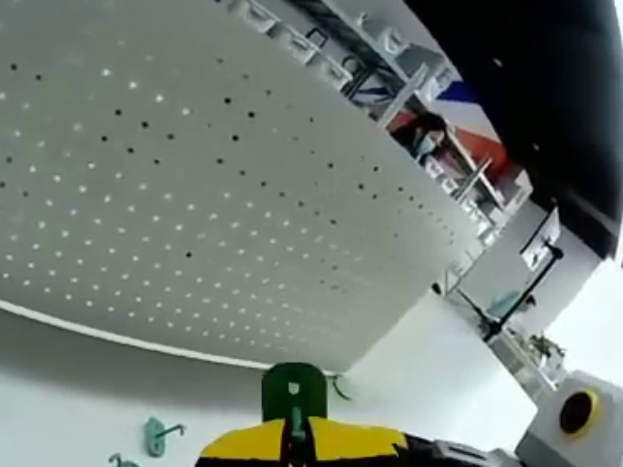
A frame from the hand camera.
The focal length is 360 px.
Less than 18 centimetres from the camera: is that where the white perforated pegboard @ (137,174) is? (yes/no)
No

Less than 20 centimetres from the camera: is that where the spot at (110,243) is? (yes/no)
No

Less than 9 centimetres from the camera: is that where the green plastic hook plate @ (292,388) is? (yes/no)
No

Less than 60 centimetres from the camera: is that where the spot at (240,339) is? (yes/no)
Yes

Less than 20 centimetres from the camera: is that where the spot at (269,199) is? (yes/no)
No

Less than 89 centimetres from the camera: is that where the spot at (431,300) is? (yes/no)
No

